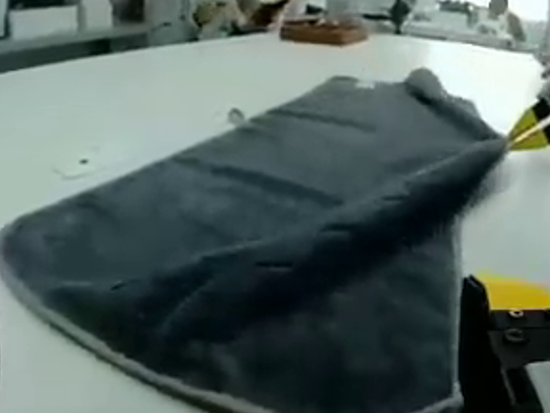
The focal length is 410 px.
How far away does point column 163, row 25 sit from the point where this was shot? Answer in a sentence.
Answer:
The camera is 1.669 m from point column 163, row 25.
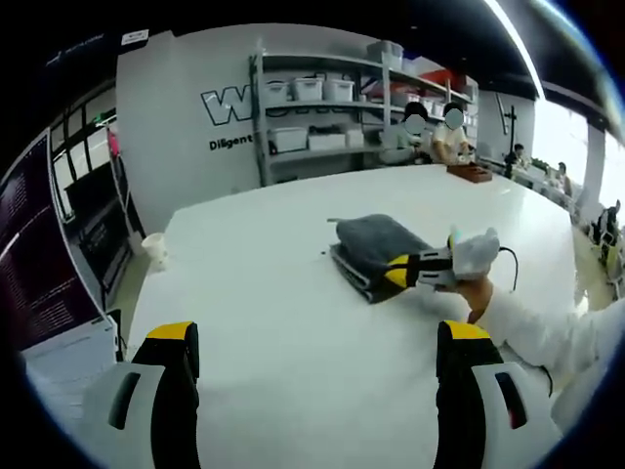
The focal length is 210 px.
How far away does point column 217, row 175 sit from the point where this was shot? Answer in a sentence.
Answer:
The camera is 2.310 m from point column 217, row 175.
